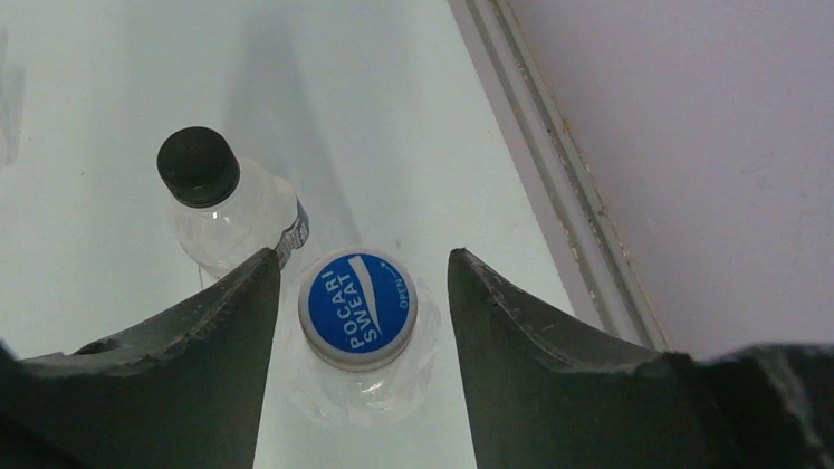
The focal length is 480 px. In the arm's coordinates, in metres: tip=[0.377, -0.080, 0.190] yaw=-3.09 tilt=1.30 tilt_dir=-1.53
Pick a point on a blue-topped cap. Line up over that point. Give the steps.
Blue-topped cap: at (358, 293)
Where the gripper would land: (361, 341)
Offset right in the picture ≈ -0.001 m
Offset up in the picture ≈ -0.018 m (as if seen from straight overhead; perspective puts the point's pixel above the landing spot)
Picture right, in the arm's axes = (cos(yaw), sin(yaw)) = (cos(-3.09), sin(-3.09)) = (-0.999, -0.052)
Picture up, in the arm's axes = (-sin(yaw), cos(yaw)) = (0.052, -0.999)
Move = offset right × picture right + offset up × picture up = -0.001 × (-0.999, -0.052) + (-0.018) × (0.052, -0.999) = (0.000, 0.018) m
New position = tip + move = (0.377, -0.080) + (0.000, 0.018) = (0.377, -0.062) m
Distance to move = √(0.000² + 0.018²) = 0.018 m
Already lined up (within 0.02 m)? 0.018 < 0.02, so yes
